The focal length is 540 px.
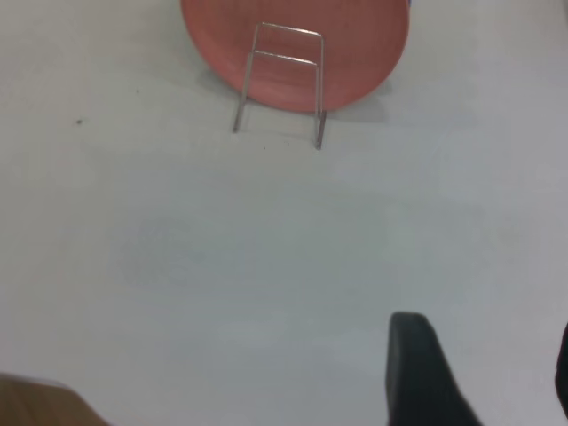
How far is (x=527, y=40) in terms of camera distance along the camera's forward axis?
2.066 ft

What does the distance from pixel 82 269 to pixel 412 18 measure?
1.510ft

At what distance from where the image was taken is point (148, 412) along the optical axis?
400 millimetres

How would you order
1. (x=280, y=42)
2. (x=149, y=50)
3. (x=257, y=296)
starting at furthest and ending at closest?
(x=149, y=50), (x=280, y=42), (x=257, y=296)

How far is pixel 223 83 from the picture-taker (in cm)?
56.4

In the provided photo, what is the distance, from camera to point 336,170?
1.700ft

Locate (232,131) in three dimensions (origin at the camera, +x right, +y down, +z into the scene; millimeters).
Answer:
(-46, -85, 533)

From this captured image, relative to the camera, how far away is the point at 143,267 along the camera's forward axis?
0.46 metres

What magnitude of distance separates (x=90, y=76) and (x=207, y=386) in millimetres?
338

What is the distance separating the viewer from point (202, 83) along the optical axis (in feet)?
1.84

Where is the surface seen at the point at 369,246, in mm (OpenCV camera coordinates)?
(80, 26, 480)

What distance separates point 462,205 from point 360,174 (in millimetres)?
99

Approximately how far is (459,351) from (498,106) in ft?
0.91

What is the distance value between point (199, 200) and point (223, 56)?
0.14 metres

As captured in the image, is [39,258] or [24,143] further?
[24,143]

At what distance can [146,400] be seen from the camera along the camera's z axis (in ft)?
1.32

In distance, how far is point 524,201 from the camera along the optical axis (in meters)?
0.52

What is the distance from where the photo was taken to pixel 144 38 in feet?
1.93

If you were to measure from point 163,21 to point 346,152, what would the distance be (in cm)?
25.7

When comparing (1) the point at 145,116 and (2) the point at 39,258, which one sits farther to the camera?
(1) the point at 145,116

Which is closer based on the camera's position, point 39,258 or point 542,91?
point 39,258

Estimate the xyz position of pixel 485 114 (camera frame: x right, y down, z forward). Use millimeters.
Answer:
(215, -108, 568)

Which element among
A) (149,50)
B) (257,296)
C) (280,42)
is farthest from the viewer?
(149,50)
